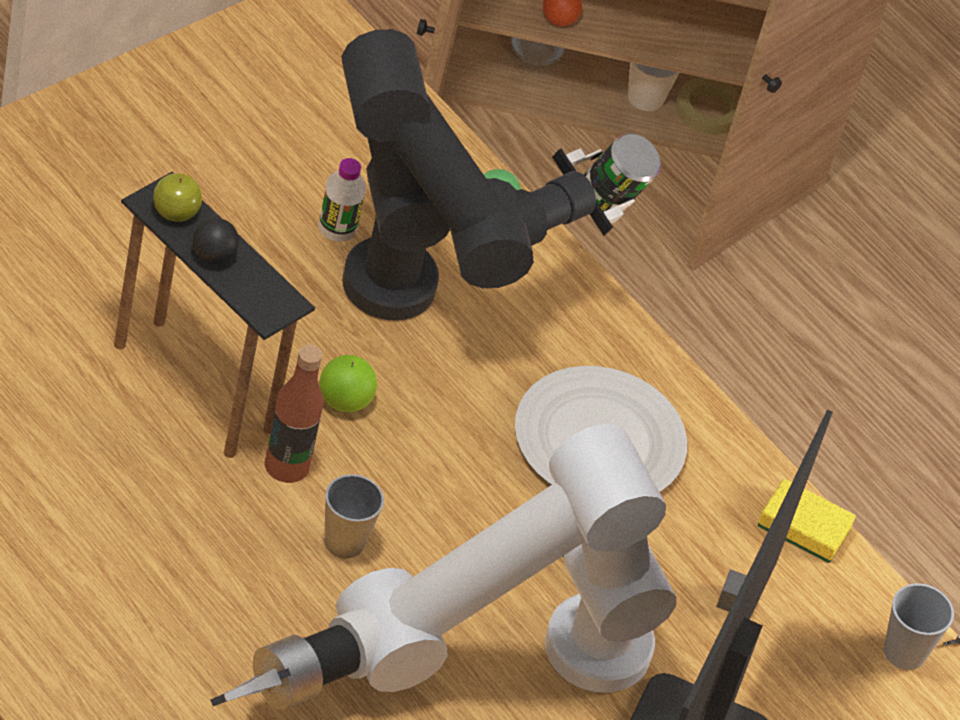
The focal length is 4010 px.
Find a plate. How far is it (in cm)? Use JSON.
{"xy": [595, 404], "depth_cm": 543.0}
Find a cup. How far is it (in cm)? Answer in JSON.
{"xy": [916, 625], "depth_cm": 525.2}
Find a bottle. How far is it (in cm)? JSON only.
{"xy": [296, 420], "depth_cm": 516.2}
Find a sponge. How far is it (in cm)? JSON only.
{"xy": [811, 523], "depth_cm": 532.3}
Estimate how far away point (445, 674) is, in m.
5.106
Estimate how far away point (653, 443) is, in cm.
540.0
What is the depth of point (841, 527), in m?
5.327
